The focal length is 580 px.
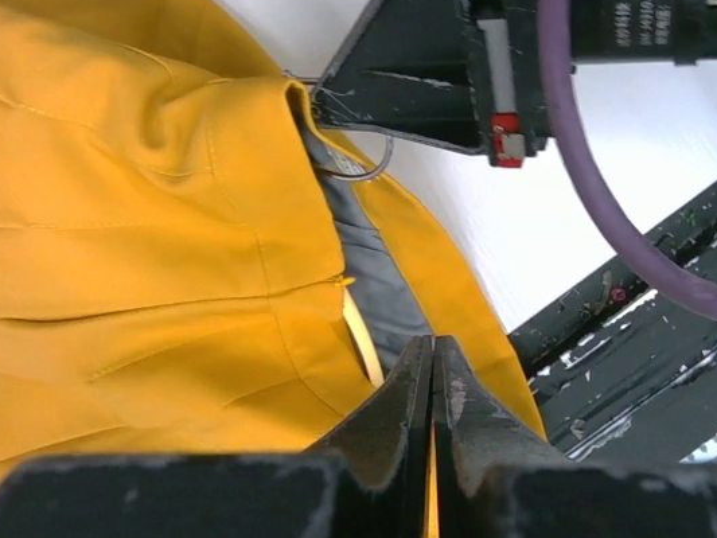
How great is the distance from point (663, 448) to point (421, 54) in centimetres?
32.0

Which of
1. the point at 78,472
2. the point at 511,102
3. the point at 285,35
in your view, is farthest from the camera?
the point at 285,35

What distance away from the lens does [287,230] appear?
0.268 meters

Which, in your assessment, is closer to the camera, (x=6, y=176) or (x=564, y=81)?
(x=564, y=81)

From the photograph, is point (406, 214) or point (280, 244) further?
point (406, 214)

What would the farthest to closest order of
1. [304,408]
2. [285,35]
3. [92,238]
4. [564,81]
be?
[285,35]
[304,408]
[92,238]
[564,81]

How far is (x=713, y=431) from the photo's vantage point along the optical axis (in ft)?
1.185

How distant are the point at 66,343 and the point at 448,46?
219 millimetres

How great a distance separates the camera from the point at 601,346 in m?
0.362

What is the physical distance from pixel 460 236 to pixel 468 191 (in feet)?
0.092

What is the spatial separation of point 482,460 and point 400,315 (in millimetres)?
288

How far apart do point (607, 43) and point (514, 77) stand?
26mm

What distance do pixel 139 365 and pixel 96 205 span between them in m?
0.083

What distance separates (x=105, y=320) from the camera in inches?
11.28

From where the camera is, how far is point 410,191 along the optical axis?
0.356m

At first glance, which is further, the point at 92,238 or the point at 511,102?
the point at 92,238

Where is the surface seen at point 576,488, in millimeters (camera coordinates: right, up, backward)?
(12, -12, -31)

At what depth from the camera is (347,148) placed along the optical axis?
285mm

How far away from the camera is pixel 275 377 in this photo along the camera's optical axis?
0.322 meters

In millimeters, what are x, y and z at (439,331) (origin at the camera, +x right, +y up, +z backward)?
(51, -39, -362)

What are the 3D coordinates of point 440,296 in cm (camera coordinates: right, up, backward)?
(5.2, -1.7, -35.8)

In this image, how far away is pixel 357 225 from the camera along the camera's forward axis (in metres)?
0.341

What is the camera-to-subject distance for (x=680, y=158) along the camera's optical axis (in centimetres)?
33.4
